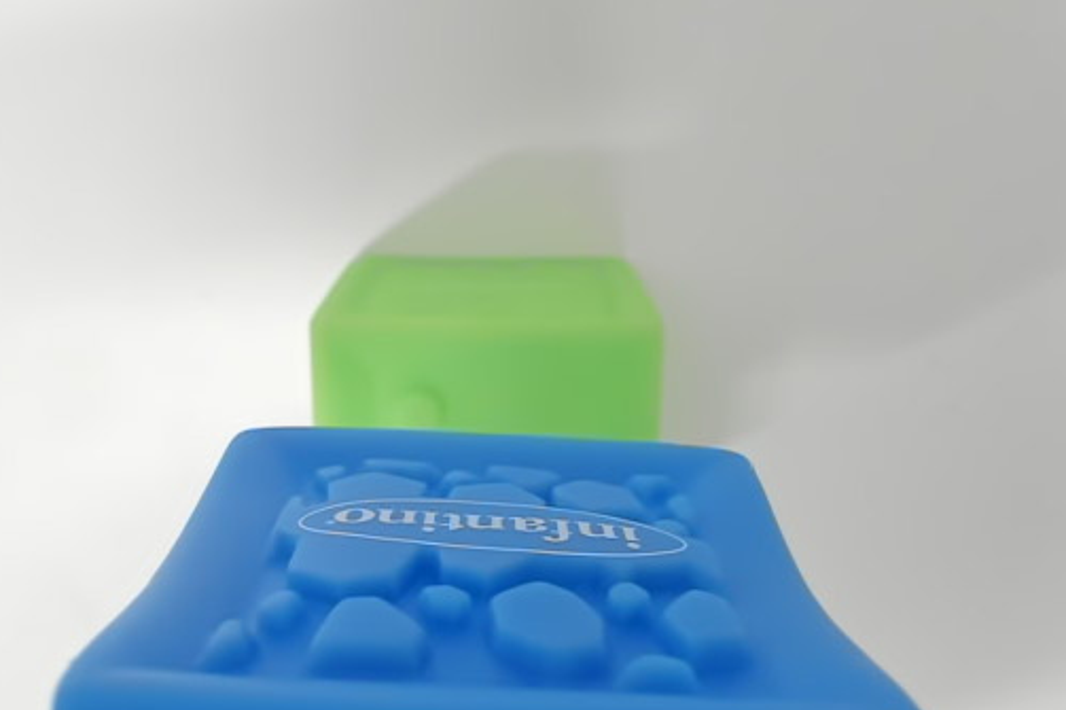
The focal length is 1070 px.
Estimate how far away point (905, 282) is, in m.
0.210
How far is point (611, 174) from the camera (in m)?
0.205
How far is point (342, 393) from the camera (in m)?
0.163
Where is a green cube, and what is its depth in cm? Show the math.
Pixel: (456, 344)
Opposite edges: (312, 345), (662, 349)
Size in pixels = sqrt((662 - 312)**2 + (349 - 345)**2) = 350 px
True size ~ 5.3 cm
Distance from the camera = focal length * true size / size in pixels = 1070 * 5.3 / 350 = 16.2 cm
